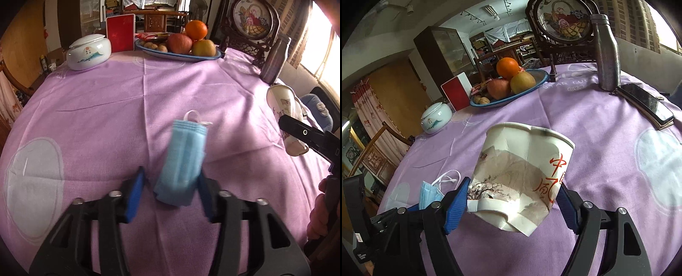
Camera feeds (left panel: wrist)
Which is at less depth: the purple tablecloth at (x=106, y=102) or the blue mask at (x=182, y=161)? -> The blue mask.
